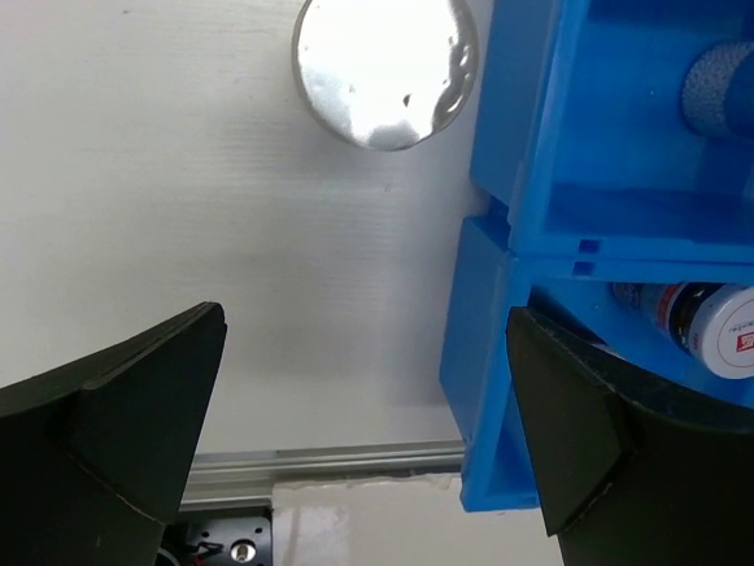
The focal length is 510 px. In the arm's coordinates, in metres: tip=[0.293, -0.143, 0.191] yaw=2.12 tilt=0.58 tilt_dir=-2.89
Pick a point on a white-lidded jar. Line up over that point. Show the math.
White-lidded jar: pixel (737, 329)
Going straight down, the gripper lands at: (320, 194)
Error right in the picture ≈ 0.219 m
Error up in the picture ≈ -0.063 m
Picture right, in the arm's axes = (cos(yaw), sin(yaw)) = (cos(2.12), sin(2.12)) = (-0.522, 0.853)
Picture up, in the arm's axes = (-sin(yaw), cos(yaw)) = (-0.853, -0.522)
Move = error right × picture right + error up × picture up = 0.219 × (-0.522, 0.853) + (-0.063) × (-0.853, -0.522) = (-0.061, 0.220) m
Goal = tip + move = (0.293, -0.143) + (-0.061, 0.220) = (0.232, 0.077) m
Distance to move = √((-0.061)² + 0.220²) = 0.228 m
Lined up before the move (within 0.02 m)? 0.228 ≥ 0.02, so no
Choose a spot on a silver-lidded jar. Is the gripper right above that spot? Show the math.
Silver-lidded jar: pixel (386, 52)
Going straight down, the gripper lands at: (320, 194)
Error right in the picture ≈ 0.012 m
Error up in the picture ≈ 0.073 m
Picture right, in the arm's axes = (cos(yaw), sin(yaw)) = (cos(2.12), sin(2.12)) = (-0.522, 0.853)
Picture up, in the arm's axes = (-sin(yaw), cos(yaw)) = (-0.853, -0.522)
Move = error right × picture right + error up × picture up = 0.012 × (-0.522, 0.853) + 0.073 × (-0.853, -0.522) = (-0.069, -0.028) m
Goal = tip + move = (0.293, -0.143) + (-0.069, -0.028) = (0.224, -0.171) m
Distance to move = √((-0.069)² + (-0.028)²) = 0.074 m
Lined up (within 0.02 m)? 0.074 ≥ 0.02, so no
